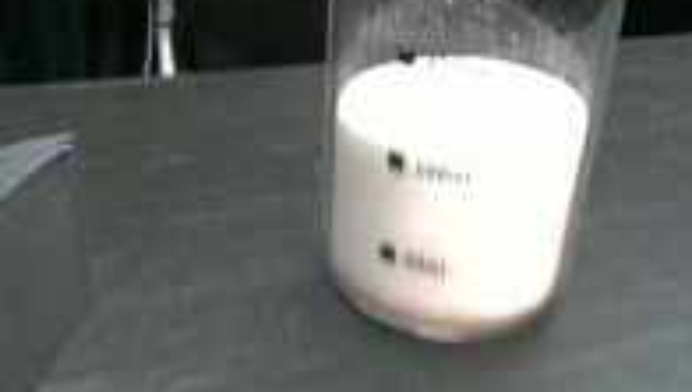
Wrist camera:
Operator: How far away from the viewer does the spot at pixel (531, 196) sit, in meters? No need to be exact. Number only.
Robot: 0.16
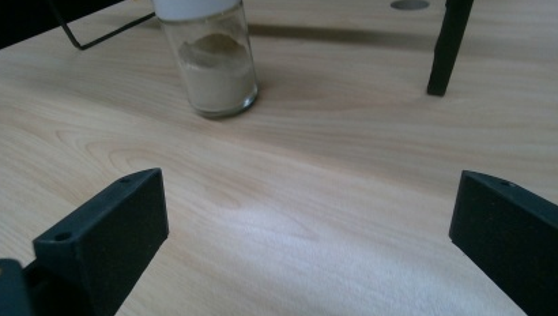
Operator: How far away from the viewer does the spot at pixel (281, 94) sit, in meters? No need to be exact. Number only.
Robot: 0.22
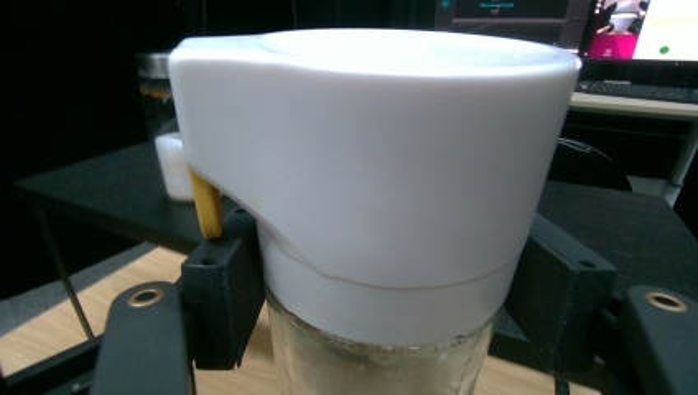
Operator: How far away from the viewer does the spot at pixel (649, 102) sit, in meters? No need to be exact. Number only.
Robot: 1.30
